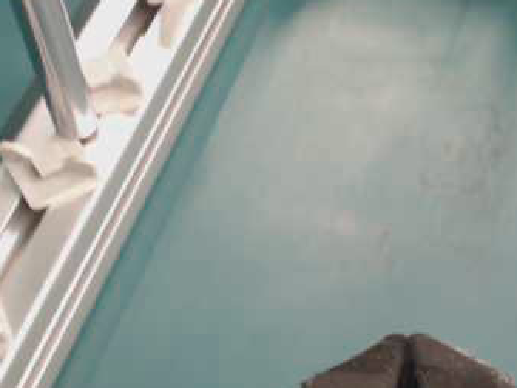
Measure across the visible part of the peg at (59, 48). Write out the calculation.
Actual size ≈ 1.2 cm
Opposite edges: (30, 59), (76, 43)
Size in pixels = sqrt((76 - 30)^2 + (59 - 43)^2) = 49 px
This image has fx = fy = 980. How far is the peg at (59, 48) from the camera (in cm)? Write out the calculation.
Distance = focal length * actual size / size in pixels = 980 * 1.2 / 49 = 24.0 cm
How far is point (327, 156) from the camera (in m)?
0.31
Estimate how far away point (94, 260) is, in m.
0.27
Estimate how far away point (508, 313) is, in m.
0.28
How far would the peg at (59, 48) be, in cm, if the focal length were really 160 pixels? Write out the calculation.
Distance = focal length * actual size / size in pixels = 160 * 1.2 / 49 = 3.9 cm
